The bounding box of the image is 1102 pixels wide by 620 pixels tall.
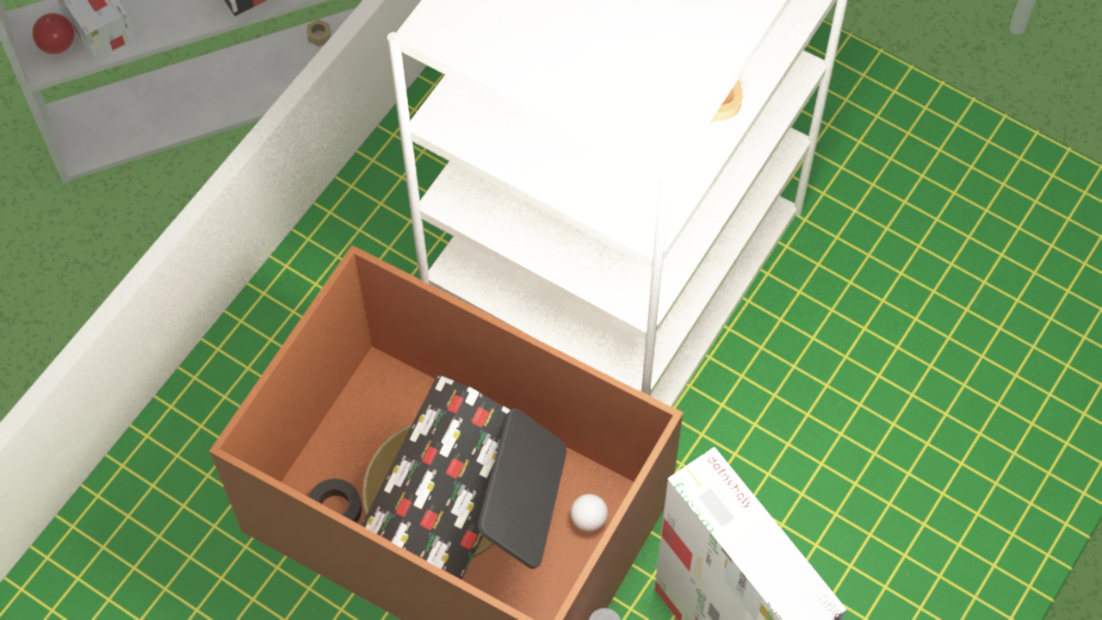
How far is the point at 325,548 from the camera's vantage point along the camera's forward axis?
2.007 meters

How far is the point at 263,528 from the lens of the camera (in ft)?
6.778

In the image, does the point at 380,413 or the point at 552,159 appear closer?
the point at 552,159

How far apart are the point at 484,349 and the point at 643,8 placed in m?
0.485

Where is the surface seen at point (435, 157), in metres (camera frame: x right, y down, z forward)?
(-0.135, -0.179, 2.336)

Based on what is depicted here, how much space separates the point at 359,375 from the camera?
2206mm

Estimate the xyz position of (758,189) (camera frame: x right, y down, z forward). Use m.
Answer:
(0.220, -0.129, 2.128)

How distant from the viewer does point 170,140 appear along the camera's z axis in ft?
11.105

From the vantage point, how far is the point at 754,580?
177.5cm

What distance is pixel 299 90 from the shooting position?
2.139 m

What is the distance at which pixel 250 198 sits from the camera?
2155 millimetres

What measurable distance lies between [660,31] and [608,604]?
668mm

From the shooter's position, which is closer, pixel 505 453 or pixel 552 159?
pixel 552 159

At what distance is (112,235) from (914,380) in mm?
1597

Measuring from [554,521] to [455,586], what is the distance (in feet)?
0.894

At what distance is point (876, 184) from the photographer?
2.317 metres

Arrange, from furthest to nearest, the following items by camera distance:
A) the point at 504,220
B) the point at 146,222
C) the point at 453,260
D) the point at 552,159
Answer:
the point at 146,222, the point at 453,260, the point at 504,220, the point at 552,159
